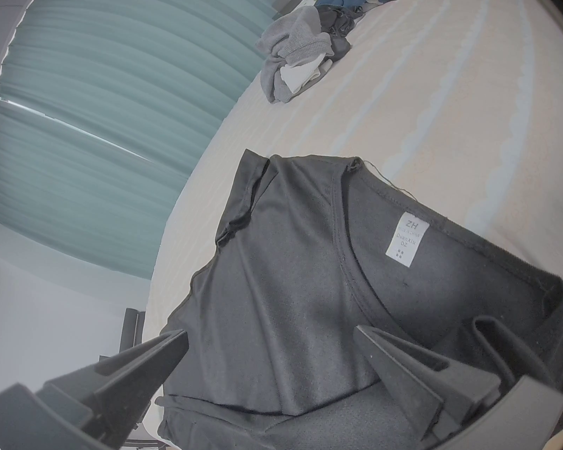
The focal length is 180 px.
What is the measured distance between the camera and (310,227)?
0.559 ft

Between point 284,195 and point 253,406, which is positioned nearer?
point 253,406

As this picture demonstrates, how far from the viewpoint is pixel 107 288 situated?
1.61 metres

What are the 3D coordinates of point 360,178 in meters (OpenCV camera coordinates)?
(0.070, -0.041, 0.153)

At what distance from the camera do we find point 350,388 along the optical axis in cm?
8.8

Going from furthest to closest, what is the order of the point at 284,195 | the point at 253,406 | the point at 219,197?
the point at 219,197, the point at 284,195, the point at 253,406

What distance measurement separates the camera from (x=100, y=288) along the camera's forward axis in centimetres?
154.2

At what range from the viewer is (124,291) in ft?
5.80

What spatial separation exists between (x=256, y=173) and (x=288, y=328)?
0.731 feet

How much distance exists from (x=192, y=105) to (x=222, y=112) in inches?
10.04

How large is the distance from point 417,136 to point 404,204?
2.68 inches

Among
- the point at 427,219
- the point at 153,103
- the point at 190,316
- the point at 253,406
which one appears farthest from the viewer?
the point at 153,103

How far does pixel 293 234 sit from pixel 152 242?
7.642 feet

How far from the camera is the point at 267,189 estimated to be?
0.841ft

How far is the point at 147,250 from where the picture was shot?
192.2 centimetres

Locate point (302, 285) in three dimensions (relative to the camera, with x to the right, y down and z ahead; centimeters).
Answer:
(1.9, 5.2, 15.4)

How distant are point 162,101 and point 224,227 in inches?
62.71

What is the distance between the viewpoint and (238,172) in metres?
0.29

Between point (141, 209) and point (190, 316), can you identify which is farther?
point (141, 209)

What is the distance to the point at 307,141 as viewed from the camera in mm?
242

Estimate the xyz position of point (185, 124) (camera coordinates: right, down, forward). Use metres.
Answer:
(-0.798, -0.869, 1.324)

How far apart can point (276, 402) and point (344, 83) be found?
0.40 metres
